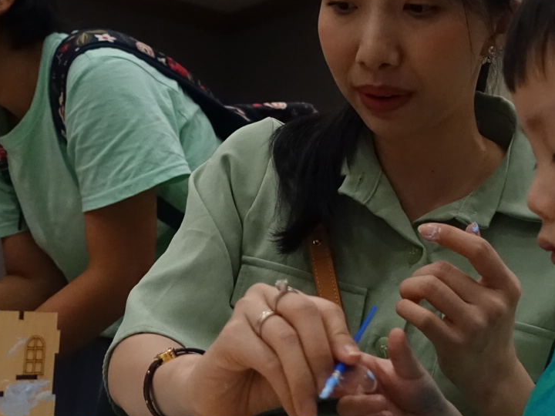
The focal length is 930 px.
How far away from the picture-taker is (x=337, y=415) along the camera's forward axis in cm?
93

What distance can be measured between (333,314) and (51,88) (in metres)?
0.90

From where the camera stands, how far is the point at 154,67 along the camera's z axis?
1.46 meters

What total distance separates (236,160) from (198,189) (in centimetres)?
6

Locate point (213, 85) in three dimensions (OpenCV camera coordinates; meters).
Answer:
(-0.37, -0.72, 5.56)

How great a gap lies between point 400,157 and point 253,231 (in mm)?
188

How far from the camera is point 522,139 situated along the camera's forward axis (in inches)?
42.5

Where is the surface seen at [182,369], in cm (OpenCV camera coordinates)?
(-8, 15, 84)

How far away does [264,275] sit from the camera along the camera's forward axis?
1026 mm

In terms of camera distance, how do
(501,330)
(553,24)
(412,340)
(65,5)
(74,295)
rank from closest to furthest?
(553,24), (501,330), (412,340), (74,295), (65,5)

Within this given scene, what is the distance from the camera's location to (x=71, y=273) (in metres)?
1.59

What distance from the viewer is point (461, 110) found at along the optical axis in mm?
1037

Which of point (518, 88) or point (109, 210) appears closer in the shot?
point (518, 88)

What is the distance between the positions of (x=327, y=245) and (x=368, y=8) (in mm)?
256

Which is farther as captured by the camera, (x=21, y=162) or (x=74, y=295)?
(x=21, y=162)

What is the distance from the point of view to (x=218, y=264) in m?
1.03

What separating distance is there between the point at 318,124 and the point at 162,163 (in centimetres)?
31

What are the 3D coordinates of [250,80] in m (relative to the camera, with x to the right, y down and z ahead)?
(-0.15, -0.73, 5.42)

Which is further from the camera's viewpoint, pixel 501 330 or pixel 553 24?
pixel 501 330

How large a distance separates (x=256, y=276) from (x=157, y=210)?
428mm

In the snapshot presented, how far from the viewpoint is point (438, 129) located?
104cm

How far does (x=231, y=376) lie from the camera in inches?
29.6

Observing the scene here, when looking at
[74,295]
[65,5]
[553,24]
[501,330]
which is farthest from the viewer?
[65,5]
